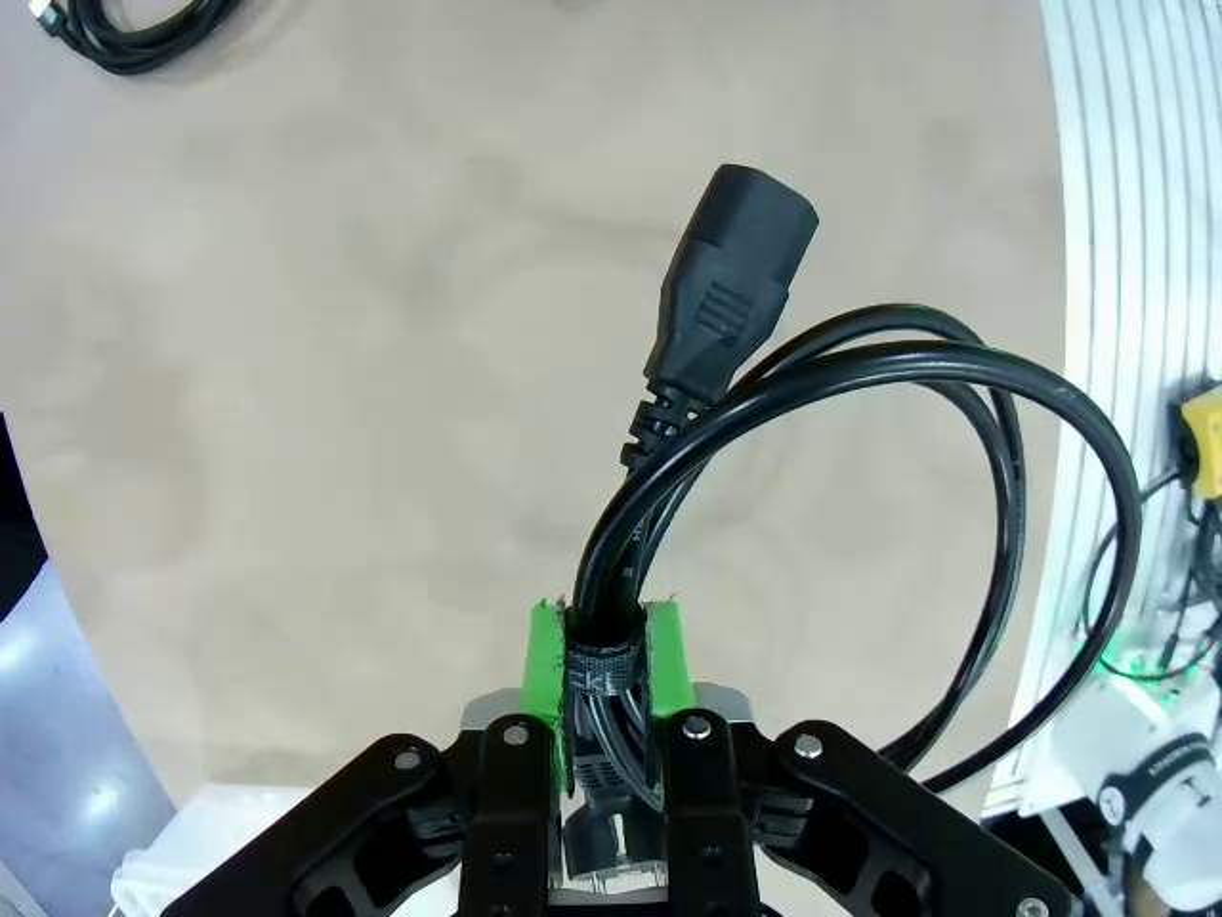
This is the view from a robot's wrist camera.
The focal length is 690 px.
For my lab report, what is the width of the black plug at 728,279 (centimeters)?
2.0 centimeters
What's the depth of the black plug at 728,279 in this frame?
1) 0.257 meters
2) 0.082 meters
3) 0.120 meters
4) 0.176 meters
3
